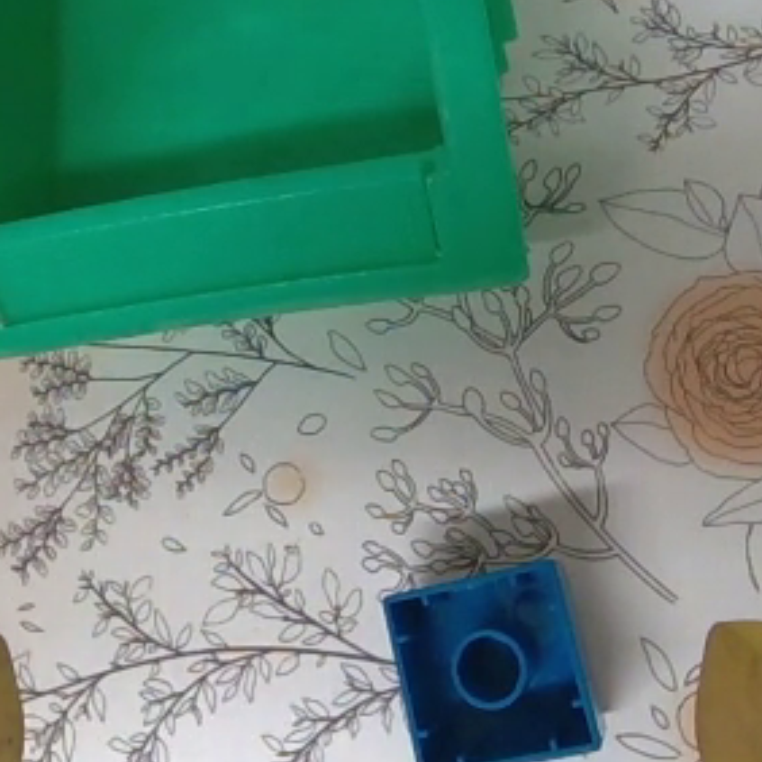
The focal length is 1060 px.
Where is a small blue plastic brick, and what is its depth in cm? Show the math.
Pixel: (485, 647)
Opposite edges: (404, 692), (578, 653)
Size in pixels = √((578 - 404)² + (692 - 653)²) = 178 px
Physical size ≈ 3.2 cm
Distance = focal length × physical size / size in pixels = 1060 × 3.2 / 178 = 19.1 cm
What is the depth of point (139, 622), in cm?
22.5
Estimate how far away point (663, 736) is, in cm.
19.2
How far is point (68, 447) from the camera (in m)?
0.24
